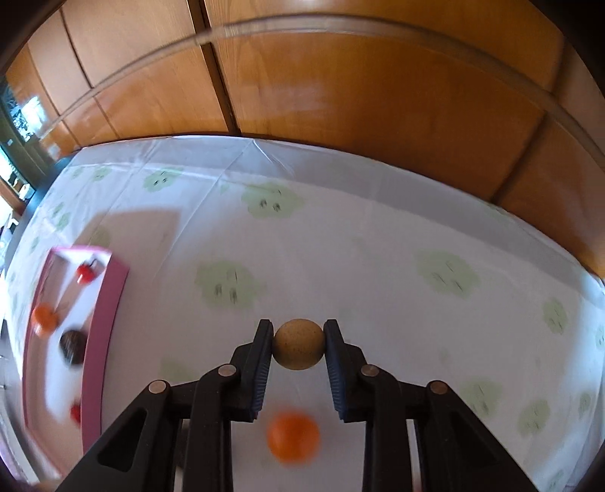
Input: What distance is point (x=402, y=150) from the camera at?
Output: Approximately 0.230m.
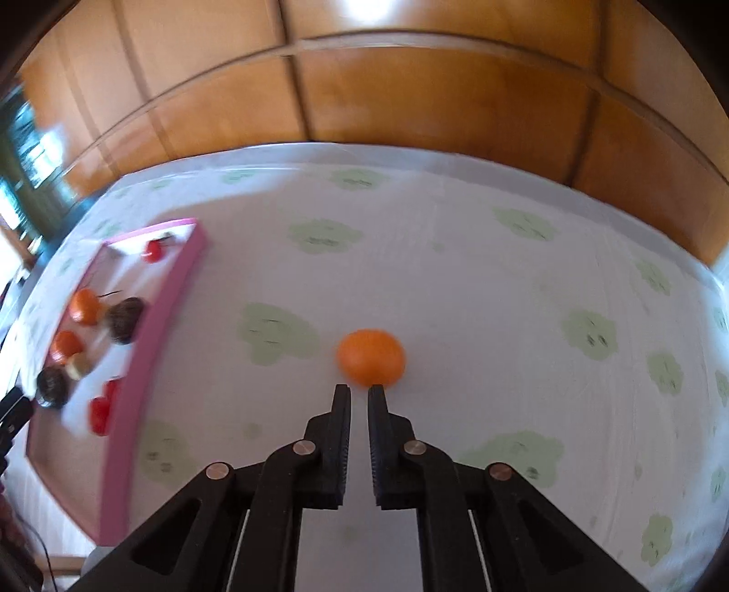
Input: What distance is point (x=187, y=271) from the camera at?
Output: Approximately 0.215m.
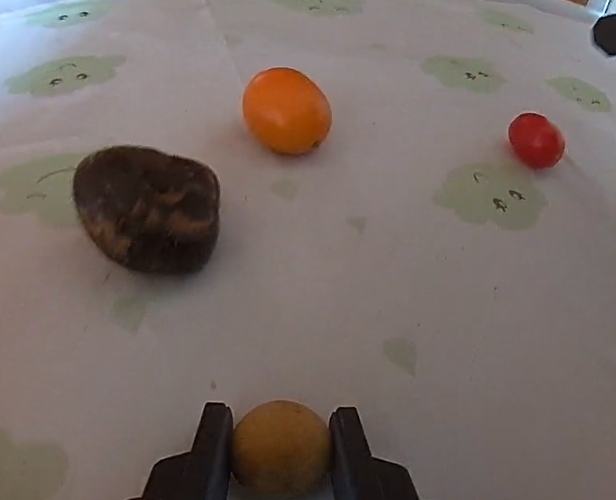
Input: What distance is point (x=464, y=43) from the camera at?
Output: Approximately 0.327m.
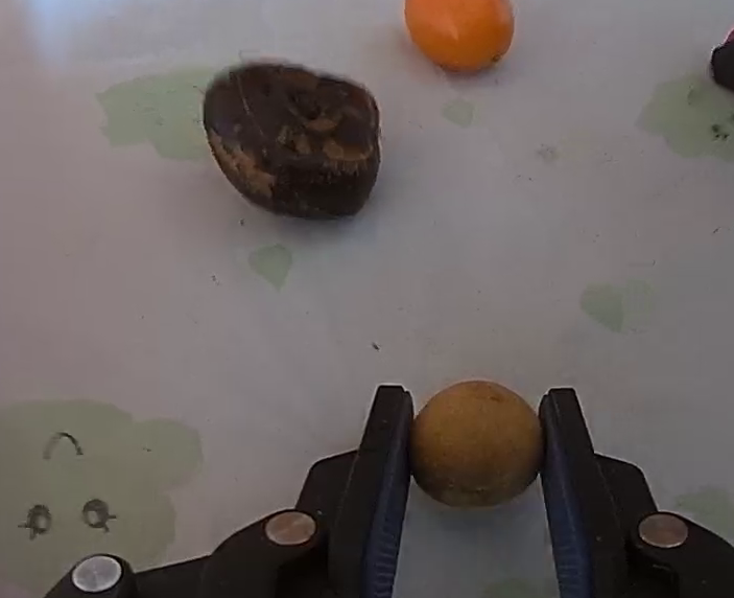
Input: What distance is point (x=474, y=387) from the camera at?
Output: Approximately 0.114m.
